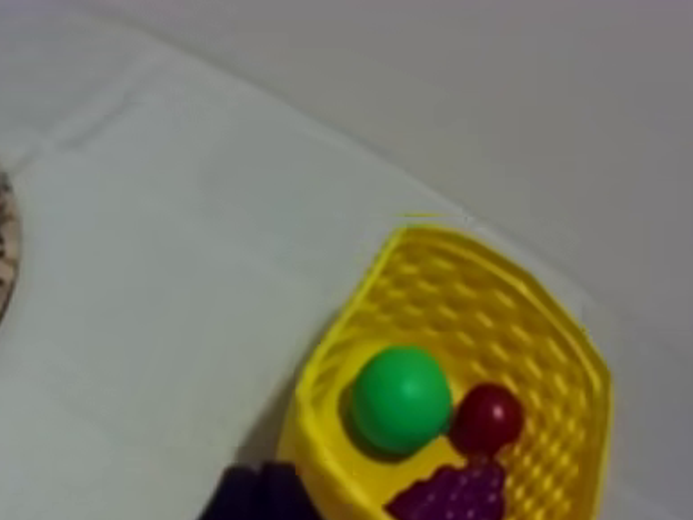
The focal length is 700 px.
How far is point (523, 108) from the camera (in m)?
0.57
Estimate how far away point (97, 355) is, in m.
0.40
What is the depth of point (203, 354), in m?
0.43
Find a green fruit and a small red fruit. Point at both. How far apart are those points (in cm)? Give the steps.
Green fruit: at (400, 400), depth ≈ 41.3 cm
Small red fruit: at (487, 418), depth ≈ 44.1 cm
Offset across the image ≈ 6.6 cm
Depth offset = 44.1 - 41.3 = 2.8 cm
Total distance = sqrt(offset across the image^2 + depth offset^2) = sqrt(6.6^2 + 2.8^2) = 7.2 cm
